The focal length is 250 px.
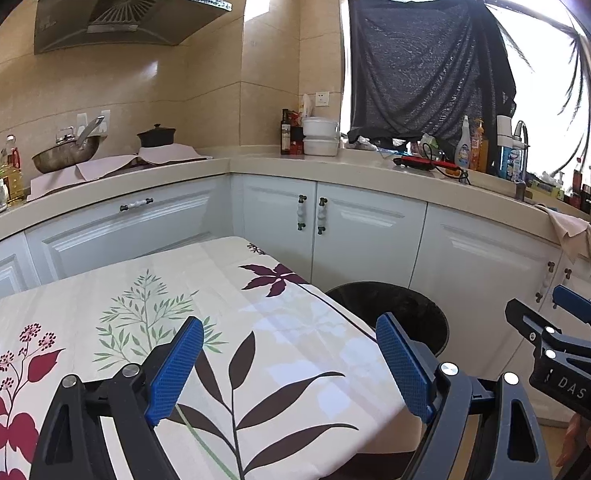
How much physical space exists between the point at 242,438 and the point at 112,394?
0.17 metres

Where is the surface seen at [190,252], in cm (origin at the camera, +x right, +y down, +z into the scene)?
(-23.1, 2.5, 51.1)

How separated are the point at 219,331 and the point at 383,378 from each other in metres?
0.21

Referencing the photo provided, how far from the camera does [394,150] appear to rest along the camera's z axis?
1.06 meters

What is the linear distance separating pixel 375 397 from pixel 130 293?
15.83 inches

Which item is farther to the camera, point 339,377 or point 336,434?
point 339,377

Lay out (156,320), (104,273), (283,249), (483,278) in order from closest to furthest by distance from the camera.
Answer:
(156,320), (104,273), (483,278), (283,249)

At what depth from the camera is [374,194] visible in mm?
649

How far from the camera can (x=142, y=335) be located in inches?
10.37

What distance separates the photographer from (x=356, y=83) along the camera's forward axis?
1133mm

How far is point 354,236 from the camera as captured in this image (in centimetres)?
72.8

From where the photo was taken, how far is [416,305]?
49.1cm

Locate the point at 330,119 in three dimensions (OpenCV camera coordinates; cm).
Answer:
(17.2, -59.0, 109.5)

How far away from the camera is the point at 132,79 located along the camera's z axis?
34.38 inches

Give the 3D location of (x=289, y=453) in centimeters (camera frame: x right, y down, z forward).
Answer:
(-0.4, 17.8, 14.8)

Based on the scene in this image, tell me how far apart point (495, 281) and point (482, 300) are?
0.07 metres

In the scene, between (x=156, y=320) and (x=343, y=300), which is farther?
(x=343, y=300)

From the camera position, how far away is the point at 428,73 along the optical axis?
89.4 centimetres

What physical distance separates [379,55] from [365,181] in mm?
962

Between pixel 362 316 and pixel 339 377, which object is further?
pixel 362 316

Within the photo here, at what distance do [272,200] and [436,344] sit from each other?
691 millimetres

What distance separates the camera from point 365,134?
1074 mm

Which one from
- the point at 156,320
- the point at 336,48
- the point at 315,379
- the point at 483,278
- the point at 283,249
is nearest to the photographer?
the point at 315,379
